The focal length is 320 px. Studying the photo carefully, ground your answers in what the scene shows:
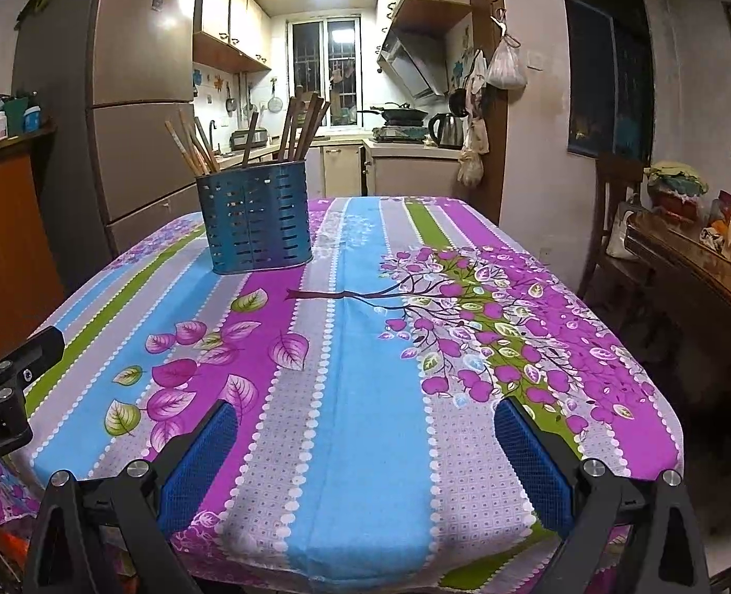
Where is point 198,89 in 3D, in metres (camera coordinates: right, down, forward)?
(-1.387, -1.746, 2.009)

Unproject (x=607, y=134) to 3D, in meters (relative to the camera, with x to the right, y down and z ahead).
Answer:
(1.351, -0.925, 1.245)

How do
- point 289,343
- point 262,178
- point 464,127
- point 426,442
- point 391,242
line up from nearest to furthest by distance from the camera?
1. point 426,442
2. point 289,343
3. point 262,178
4. point 391,242
5. point 464,127

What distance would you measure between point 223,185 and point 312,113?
0.473 ft

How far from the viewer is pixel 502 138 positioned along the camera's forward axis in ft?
4.04

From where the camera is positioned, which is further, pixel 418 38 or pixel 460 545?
pixel 418 38

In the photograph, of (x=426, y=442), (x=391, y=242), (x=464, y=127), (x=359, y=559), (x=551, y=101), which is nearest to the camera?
(x=359, y=559)

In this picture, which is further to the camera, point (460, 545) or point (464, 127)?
point (464, 127)

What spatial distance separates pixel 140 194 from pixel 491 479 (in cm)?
111.0

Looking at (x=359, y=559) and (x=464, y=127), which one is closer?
(x=359, y=559)

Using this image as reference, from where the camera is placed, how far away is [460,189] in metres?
1.62

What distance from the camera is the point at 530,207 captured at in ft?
4.55

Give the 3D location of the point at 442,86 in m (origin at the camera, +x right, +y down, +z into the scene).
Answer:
(0.529, -1.465, 1.838)

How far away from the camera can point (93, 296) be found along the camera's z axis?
0.39 m

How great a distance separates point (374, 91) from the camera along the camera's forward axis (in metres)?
2.95

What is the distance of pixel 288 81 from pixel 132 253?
323.6cm

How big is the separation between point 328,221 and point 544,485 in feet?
1.94

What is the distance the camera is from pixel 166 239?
61.1cm

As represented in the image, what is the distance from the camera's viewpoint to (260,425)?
0.20 metres

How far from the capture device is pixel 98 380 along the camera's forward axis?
0.752ft

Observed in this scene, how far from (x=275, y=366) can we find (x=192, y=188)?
1162mm

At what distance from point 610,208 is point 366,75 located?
280.7cm

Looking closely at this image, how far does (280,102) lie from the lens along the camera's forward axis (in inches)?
115.29
